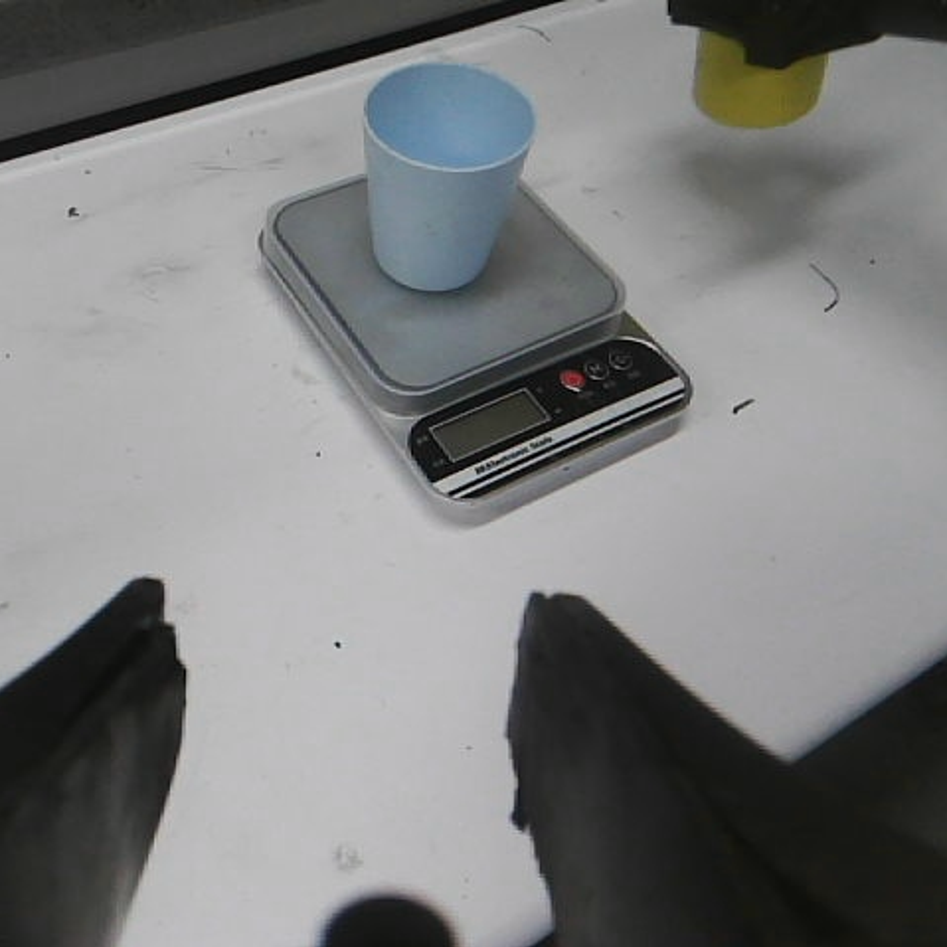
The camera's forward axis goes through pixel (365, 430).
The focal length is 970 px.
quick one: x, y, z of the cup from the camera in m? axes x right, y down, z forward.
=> [0.040, -0.141, 0.455]
